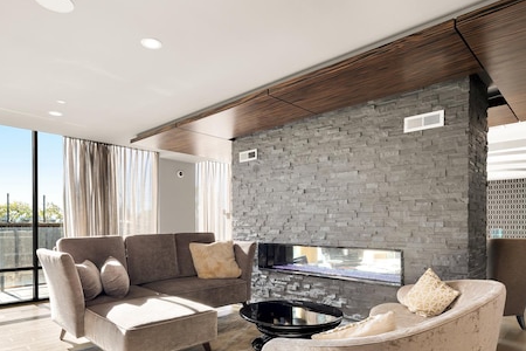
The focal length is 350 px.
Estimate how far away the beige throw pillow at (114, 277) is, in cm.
315.6
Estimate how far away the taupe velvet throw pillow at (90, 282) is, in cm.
301.4
